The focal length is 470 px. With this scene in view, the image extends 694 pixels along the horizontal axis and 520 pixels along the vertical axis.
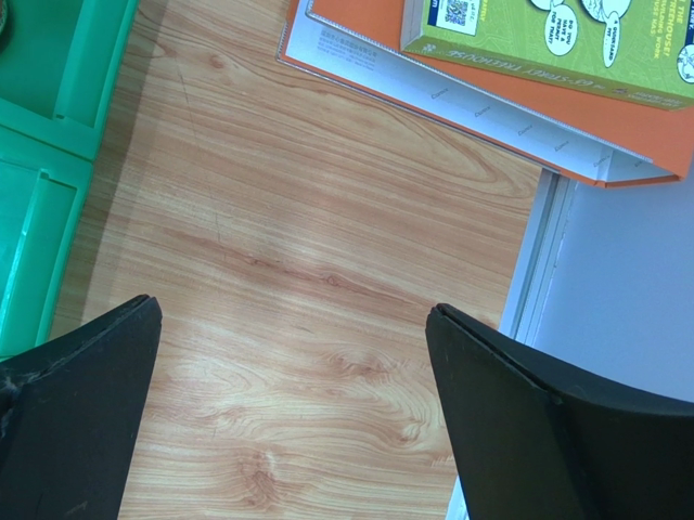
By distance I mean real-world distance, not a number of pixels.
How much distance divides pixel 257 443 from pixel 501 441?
24.6 centimetres

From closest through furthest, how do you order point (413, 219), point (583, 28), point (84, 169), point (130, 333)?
1. point (130, 333)
2. point (84, 169)
3. point (583, 28)
4. point (413, 219)

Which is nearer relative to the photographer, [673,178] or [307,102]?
[307,102]

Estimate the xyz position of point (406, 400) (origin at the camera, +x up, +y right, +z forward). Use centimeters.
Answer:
(-10.4, 4.3, 35.3)

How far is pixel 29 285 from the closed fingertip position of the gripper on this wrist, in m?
0.157

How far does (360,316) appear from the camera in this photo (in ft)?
1.096

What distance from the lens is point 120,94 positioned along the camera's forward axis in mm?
263

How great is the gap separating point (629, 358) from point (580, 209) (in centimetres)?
13.4

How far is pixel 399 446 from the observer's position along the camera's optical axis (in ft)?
1.159

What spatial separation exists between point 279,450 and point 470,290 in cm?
18.3

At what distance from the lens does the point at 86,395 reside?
9.3 cm

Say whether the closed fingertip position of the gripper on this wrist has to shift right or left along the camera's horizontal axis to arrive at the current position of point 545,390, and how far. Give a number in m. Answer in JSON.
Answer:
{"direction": "right", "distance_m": 0.051}

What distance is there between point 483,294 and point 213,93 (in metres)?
0.245

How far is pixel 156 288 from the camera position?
279mm

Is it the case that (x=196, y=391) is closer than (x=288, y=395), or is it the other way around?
(x=196, y=391)

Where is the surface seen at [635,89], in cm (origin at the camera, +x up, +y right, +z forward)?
(10.2, 17.2, 29.7)

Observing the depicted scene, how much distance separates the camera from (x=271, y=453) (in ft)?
1.033

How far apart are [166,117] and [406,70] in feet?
0.547

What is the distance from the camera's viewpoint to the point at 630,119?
1.054 feet

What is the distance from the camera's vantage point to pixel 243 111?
0.292 meters

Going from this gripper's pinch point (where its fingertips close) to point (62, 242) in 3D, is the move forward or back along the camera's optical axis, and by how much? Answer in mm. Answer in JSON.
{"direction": "forward", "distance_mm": 79}

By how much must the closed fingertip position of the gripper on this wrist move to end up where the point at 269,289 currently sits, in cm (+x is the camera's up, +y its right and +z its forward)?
(-0.3, -3.5, 15.8)

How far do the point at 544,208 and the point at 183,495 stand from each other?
0.357 meters

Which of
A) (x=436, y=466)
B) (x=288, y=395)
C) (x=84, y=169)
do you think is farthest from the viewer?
(x=436, y=466)

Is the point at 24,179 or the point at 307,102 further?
the point at 307,102

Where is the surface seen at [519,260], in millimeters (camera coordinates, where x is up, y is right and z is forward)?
(0, 142, 405)

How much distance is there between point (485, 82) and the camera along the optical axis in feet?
0.937
